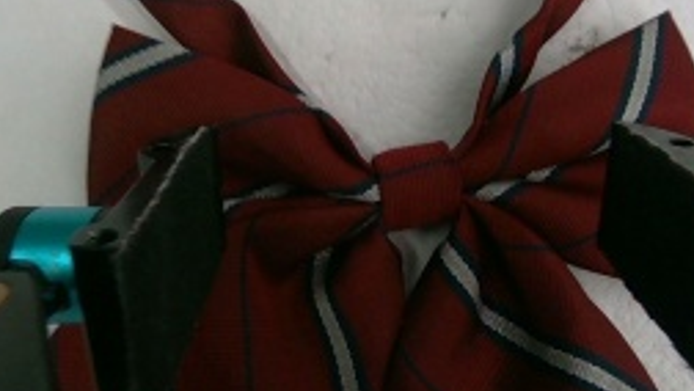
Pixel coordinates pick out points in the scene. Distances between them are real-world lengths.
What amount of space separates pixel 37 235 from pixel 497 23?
106mm

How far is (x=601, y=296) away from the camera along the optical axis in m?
0.12

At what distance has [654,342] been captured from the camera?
5.01 inches

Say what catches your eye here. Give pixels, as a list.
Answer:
- striped red bow tie [428,262]

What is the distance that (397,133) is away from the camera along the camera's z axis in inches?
5.21

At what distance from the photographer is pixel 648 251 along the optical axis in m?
0.09

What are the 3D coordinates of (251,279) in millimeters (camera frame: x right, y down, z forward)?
(-15, 13, 99)

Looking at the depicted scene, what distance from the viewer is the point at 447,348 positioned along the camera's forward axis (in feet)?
0.32

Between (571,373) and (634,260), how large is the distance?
2.1cm

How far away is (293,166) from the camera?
98 mm

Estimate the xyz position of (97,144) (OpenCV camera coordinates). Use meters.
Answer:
(-0.043, -0.009, 0.102)

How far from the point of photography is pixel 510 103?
11.9 cm

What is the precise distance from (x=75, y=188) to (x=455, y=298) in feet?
0.28

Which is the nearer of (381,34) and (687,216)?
(687,216)

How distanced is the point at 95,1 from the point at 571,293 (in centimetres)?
11.7

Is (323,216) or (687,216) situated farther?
(323,216)

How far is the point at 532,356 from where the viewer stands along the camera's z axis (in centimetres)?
9.8
